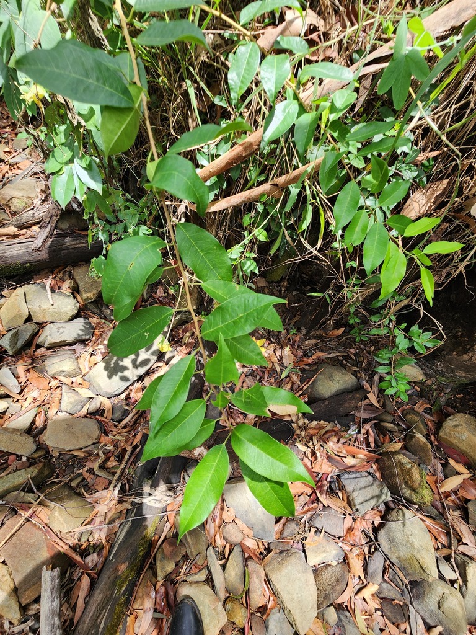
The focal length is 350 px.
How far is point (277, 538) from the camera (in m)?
0.843
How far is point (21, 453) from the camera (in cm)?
87.8
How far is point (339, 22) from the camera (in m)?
0.526
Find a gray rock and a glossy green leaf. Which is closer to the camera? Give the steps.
Gray rock: at (408, 545), depth ≈ 82.9 cm
Glossy green leaf: at (76, 74), depth ≈ 30.2 cm
Depths: 30.2 < 82.9
Answer: glossy green leaf
